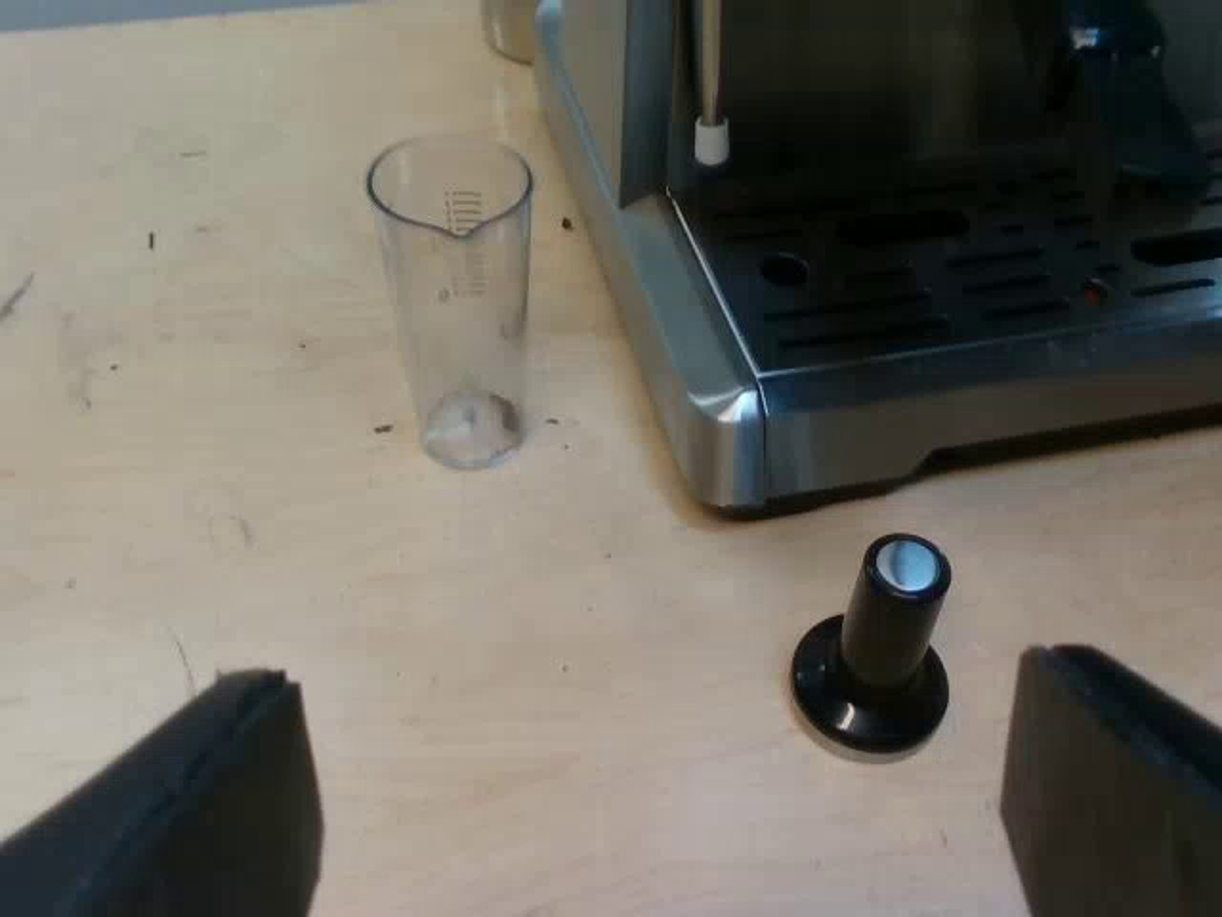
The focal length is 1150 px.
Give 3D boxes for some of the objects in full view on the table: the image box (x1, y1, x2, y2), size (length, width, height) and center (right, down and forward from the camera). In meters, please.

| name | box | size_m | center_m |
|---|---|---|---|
| black coffee tamper | [792, 533, 951, 755] | [0.047, 0.037, 0.068] | [0.081, 0.057, 0.344] |

